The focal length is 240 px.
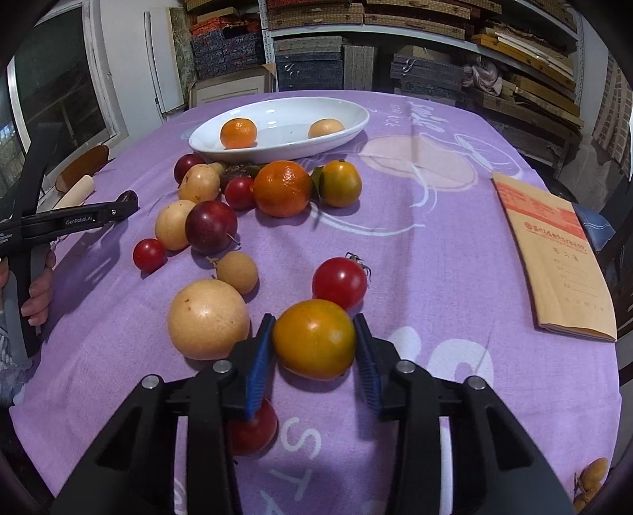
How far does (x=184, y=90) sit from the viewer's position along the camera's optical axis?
120.7 centimetres

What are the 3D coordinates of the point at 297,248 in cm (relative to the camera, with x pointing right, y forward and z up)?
(-1.1, 17.3, 0.8)

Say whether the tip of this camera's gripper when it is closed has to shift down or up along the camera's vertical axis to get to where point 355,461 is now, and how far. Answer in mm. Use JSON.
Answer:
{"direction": "down", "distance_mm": 57}

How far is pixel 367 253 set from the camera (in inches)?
6.53

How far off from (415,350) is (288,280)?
3.50 inches

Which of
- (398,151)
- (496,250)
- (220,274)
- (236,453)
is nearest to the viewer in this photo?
(236,453)

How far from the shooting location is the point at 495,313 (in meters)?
0.126

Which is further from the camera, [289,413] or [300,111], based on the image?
[300,111]

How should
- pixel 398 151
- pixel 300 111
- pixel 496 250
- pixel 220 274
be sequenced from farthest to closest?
pixel 300 111
pixel 398 151
pixel 496 250
pixel 220 274

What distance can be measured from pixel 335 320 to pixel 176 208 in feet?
0.509

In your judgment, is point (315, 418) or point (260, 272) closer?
point (315, 418)

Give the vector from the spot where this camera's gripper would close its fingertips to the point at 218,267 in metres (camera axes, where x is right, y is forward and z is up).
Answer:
(-0.058, 0.010, 0.032)

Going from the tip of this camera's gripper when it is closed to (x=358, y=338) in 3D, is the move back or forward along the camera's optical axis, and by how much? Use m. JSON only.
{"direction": "back", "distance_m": 0.029}

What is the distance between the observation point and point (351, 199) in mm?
188

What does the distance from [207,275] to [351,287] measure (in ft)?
0.338

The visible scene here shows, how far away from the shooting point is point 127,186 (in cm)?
29.4

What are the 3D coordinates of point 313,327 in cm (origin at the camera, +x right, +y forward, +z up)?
(0.1, 9.8, -2.8)

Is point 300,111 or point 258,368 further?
point 300,111

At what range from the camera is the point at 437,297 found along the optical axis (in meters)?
0.139

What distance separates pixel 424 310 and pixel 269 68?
1.467 m

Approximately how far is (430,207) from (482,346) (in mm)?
130

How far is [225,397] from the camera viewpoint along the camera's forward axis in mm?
65

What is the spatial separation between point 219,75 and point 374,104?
4.262 feet

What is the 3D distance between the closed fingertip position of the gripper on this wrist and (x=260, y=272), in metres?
0.057

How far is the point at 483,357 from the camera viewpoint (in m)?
0.109

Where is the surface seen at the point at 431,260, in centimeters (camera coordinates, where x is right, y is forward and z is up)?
(8.4, 15.8, 0.0)

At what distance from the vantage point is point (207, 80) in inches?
45.48
